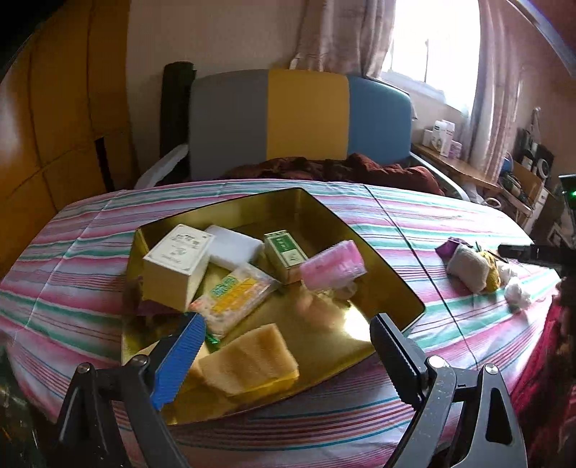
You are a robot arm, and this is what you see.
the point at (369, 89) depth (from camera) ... 0.813m
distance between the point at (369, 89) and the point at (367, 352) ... 1.132m
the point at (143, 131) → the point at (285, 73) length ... 0.931m
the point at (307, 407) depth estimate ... 0.159m
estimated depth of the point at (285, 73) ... 0.769m
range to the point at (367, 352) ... 0.204m
